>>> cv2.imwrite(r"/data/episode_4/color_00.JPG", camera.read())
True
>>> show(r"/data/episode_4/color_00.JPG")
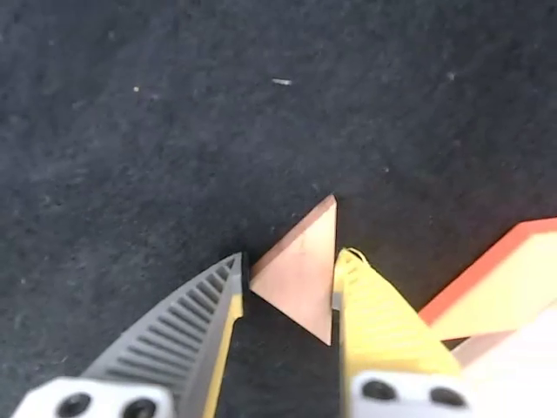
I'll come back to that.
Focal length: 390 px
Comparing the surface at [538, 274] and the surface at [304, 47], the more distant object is the surface at [538, 274].
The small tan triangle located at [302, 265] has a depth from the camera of 11.5 cm.
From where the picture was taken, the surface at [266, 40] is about 9.3 cm away.
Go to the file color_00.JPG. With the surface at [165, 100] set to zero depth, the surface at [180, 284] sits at 2.1 cm.
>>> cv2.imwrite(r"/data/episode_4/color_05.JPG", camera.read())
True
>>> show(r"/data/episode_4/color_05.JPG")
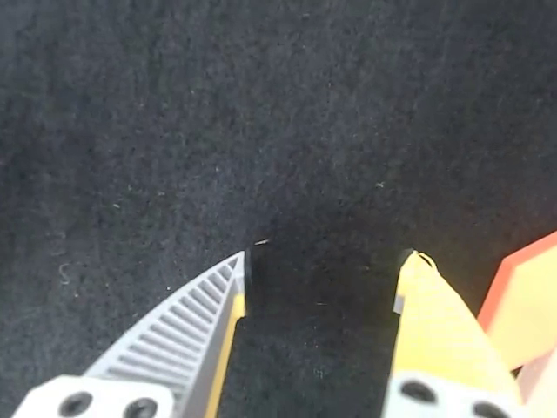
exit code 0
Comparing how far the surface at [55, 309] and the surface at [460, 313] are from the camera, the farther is the surface at [55, 309].
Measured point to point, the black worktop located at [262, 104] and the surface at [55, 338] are 9.9 cm apart.
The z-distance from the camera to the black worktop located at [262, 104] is 11.6 cm.
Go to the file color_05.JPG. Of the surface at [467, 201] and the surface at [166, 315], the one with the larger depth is the surface at [467, 201].
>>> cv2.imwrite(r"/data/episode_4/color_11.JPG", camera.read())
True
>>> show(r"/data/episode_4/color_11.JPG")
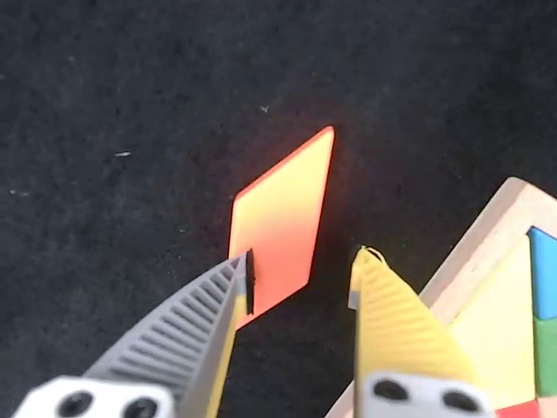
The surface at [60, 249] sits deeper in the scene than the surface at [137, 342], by 3.0 cm.
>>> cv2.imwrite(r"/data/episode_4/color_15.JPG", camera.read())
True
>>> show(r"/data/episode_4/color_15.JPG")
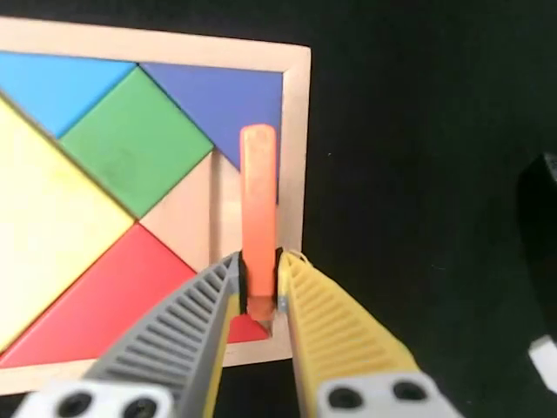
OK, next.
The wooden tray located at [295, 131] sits 15.0 cm from the camera.
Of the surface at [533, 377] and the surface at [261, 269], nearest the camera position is the surface at [261, 269].
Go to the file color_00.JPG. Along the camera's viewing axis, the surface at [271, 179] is 10.7 cm out.
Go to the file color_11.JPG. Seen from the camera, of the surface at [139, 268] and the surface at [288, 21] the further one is the surface at [139, 268].
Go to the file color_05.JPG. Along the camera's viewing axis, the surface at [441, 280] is 11.2 cm out.
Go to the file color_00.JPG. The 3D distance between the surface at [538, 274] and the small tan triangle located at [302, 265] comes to 7.1 cm.
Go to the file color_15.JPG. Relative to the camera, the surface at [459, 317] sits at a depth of 19.1 cm.
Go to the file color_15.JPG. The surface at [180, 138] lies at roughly 13.9 cm from the camera.
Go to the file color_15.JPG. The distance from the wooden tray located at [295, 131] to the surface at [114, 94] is 6.4 cm.
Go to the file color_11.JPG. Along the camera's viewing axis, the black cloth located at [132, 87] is 10.3 cm out.
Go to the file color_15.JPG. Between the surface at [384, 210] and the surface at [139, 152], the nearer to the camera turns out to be the surface at [139, 152].
